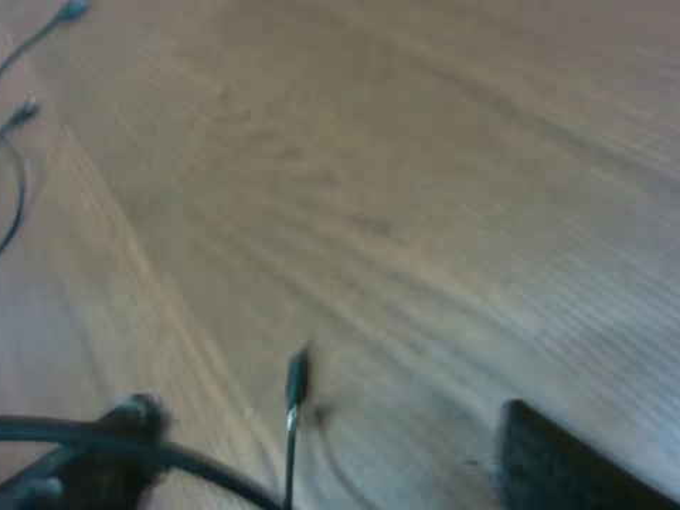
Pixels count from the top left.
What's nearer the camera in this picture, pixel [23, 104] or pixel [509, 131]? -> pixel [509, 131]
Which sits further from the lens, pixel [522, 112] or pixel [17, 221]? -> pixel [17, 221]
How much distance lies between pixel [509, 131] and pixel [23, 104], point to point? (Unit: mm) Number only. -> 502
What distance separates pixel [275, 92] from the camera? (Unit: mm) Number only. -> 318
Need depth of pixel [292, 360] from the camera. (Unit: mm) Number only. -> 242
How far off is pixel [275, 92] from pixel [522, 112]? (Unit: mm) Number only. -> 166
